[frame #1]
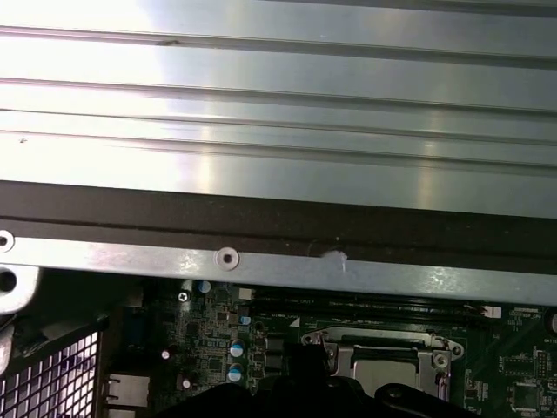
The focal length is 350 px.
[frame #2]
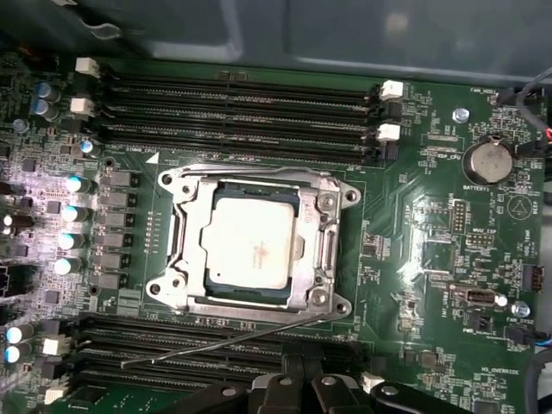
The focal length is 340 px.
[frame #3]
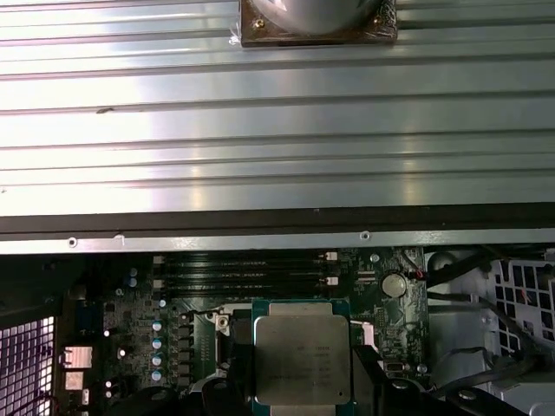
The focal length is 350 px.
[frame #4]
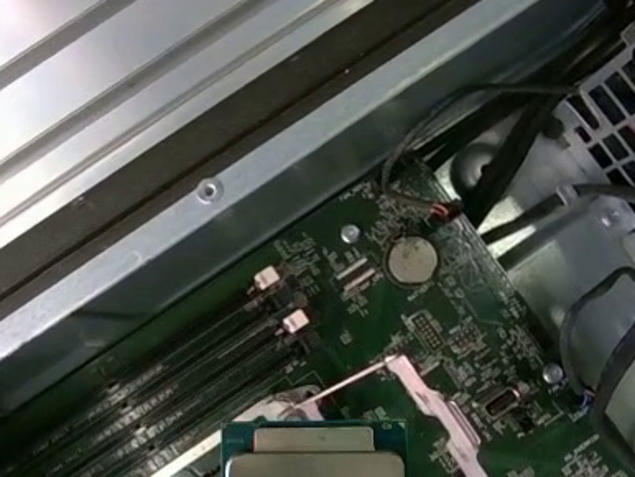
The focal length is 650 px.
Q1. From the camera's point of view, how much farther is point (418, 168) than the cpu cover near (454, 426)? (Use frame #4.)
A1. 6.3 centimeters.

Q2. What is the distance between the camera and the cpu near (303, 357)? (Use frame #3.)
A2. 15.0 centimeters.

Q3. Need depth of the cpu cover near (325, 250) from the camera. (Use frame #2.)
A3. 16.5 centimeters.

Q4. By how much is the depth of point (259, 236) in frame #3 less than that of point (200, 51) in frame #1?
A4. 9.8 centimeters.

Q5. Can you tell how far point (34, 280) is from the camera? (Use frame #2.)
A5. 17.5 centimeters.

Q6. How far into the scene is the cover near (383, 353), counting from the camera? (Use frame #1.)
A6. 21.3 centimeters.

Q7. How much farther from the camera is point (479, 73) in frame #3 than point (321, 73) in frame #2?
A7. 16.2 centimeters.

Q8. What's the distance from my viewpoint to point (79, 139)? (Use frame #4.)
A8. 29.7 centimeters.

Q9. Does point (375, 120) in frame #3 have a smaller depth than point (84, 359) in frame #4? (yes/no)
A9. No.

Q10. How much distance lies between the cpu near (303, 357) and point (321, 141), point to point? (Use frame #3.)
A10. 23.1 centimeters.

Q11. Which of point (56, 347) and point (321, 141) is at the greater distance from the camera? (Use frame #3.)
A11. Point (321, 141).

